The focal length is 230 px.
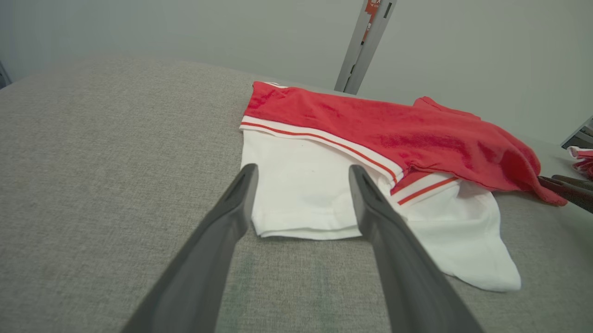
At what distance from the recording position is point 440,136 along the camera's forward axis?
0.203 meters

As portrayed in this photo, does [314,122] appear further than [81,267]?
Yes

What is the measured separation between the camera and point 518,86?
705 millimetres

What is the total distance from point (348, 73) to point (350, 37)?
100 millimetres

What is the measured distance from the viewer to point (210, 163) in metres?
0.193

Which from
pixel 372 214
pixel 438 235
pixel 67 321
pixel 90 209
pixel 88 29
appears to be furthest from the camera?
pixel 88 29

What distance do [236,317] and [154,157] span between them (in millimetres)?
140

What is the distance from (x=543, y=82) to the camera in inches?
27.30

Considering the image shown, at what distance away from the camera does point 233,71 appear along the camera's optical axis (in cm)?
35.8

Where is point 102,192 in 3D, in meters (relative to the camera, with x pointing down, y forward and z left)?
(0.024, 0.154, 0.139)

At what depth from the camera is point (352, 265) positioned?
0.156 metres

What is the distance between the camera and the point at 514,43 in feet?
2.013

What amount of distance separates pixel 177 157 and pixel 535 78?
3.392 ft

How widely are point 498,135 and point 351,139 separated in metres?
0.144

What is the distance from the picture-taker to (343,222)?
0.544ft

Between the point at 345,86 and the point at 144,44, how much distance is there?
57.5cm

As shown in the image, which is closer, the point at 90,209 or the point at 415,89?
the point at 90,209

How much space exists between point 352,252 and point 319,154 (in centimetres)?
8.7

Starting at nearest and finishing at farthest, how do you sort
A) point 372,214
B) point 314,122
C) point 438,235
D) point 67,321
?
point 372,214 < point 67,321 < point 438,235 < point 314,122

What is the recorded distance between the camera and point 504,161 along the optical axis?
222mm

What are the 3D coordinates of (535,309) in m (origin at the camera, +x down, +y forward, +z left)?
(0.118, 0.161, -0.185)

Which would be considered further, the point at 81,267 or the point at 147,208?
the point at 147,208

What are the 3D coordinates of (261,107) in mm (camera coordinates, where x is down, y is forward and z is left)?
(-55, 239, 38)
